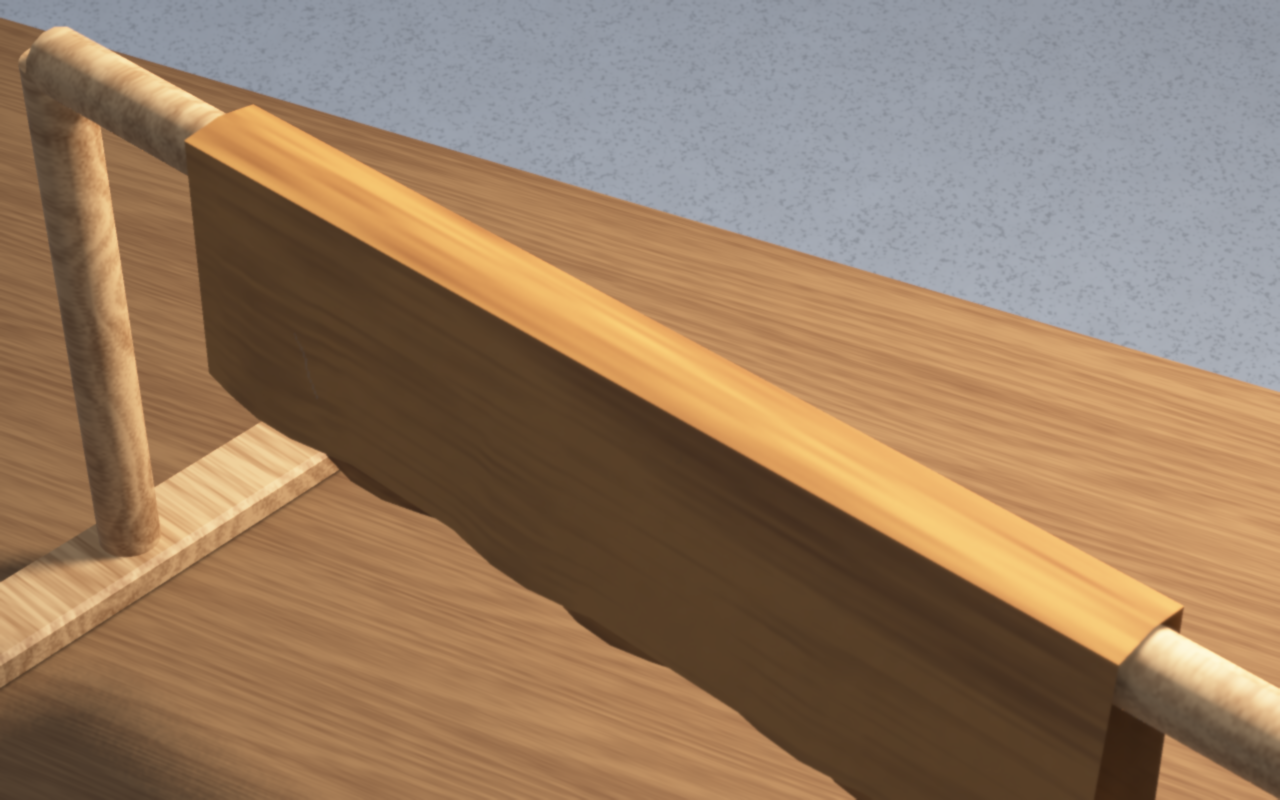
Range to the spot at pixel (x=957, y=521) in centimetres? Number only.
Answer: 57.6
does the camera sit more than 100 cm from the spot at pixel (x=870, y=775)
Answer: No.
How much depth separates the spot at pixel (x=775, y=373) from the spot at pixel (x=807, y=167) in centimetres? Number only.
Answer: 154.2
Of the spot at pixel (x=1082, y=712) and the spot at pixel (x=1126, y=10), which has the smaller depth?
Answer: spot at pixel (x=1082, y=712)
